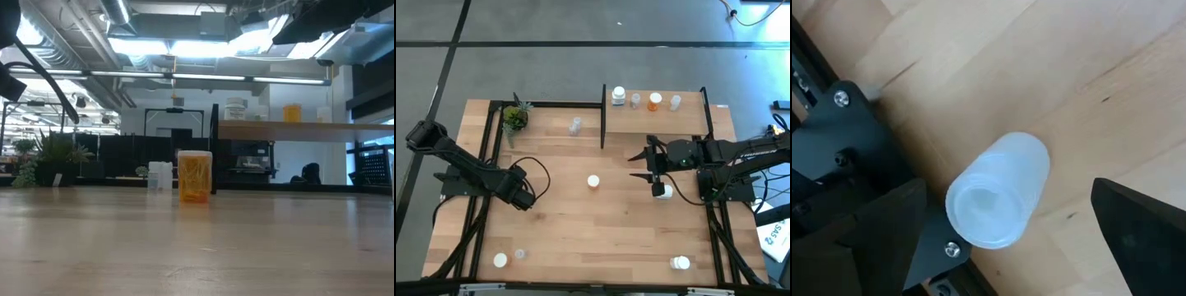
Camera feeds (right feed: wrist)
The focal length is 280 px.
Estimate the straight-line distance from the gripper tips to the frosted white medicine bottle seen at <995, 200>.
about 1.2 centimeters
